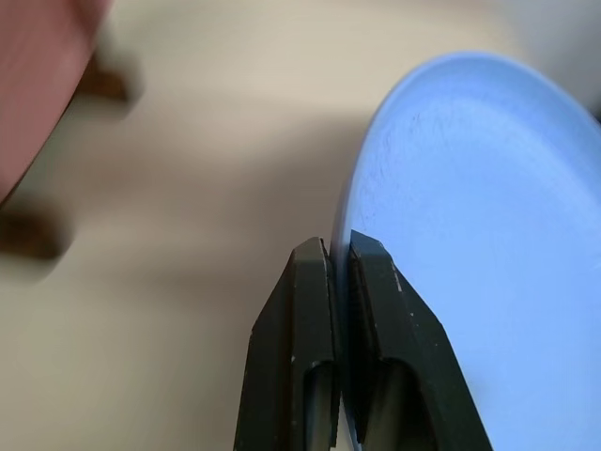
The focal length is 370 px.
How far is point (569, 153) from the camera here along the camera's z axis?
18.3 centimetres

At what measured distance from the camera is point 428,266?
0.411 ft

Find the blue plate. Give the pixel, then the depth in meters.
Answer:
(470, 236), 0.139 meters

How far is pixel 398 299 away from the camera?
0.07 metres

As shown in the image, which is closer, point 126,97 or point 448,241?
point 448,241

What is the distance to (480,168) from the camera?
0.505 feet

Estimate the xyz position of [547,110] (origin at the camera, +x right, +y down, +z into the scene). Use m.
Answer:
(0.120, -0.055, 0.174)

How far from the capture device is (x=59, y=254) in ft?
0.53

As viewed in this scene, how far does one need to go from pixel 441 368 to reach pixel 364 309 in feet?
0.05

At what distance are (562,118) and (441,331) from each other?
0.557 ft

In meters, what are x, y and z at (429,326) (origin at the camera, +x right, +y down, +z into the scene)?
(0.024, 0.018, 0.065)

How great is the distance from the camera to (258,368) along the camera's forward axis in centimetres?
6.1

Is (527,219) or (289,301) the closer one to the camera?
(289,301)

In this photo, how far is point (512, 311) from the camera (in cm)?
13.8

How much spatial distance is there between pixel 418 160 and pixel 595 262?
11.3cm

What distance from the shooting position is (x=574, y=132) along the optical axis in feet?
0.60

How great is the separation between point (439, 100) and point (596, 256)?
0.372 ft

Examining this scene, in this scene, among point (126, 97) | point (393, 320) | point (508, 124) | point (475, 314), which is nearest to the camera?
point (393, 320)
